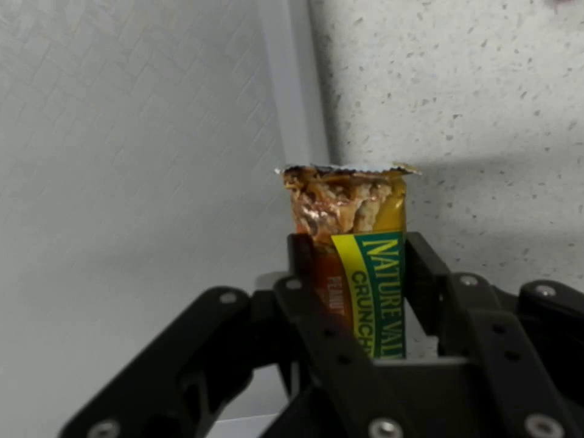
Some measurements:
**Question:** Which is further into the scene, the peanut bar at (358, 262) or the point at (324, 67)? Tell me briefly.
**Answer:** That's the point at (324, 67).

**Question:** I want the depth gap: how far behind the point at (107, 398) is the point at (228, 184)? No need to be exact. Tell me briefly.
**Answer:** Around 138 mm deeper.

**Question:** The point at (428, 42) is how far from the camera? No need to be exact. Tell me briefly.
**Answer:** The depth is 202 mm.

